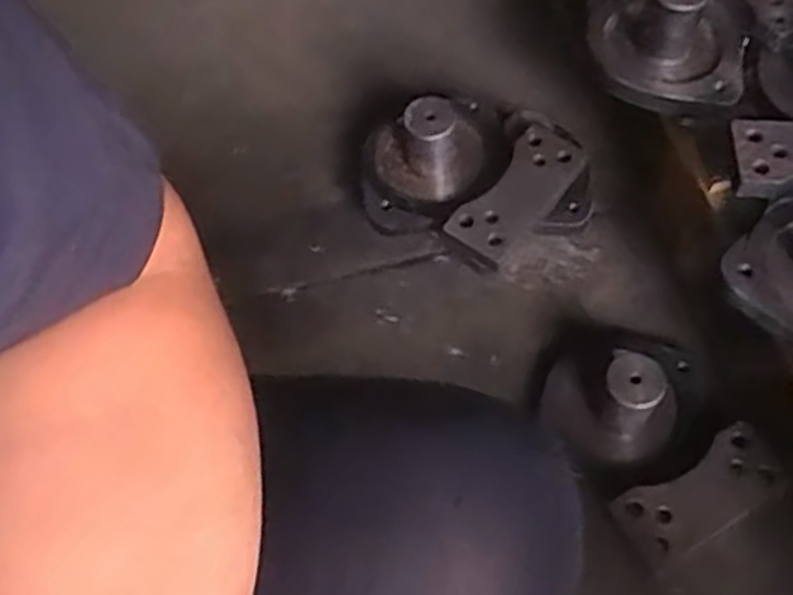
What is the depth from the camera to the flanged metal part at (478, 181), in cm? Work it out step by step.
Edges: (361, 181), (590, 181)
True span across the line of sight ≈ 22.3 cm
Span in pixels = 590 − 361 = 229 px
Focal length ≈ 850 px
Depth = focal length × true span / span in pixels = 850 × 22.3 / 229 = 82.8 cm
